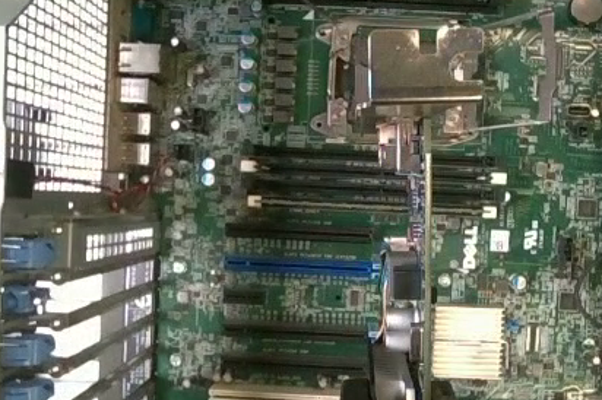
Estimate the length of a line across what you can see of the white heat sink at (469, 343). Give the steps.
Real size: about 4.4 cm
Endpoints: (468, 378), (471, 307)
Size in the image = sqrt((471 - 468)^2 + (378 - 307)^2) = 71 px
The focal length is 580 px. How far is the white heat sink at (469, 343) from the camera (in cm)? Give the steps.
Depth = focal length * real size / size in the image = 580 * 4.4 / 71 = 35.9 cm
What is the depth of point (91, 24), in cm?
29.5
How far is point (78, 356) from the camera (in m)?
0.26
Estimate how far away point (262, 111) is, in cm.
35.3
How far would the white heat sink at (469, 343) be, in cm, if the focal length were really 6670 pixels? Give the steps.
Depth = focal length * real size / size in the image = 6670 * 4.4 / 71 = 413.4 cm
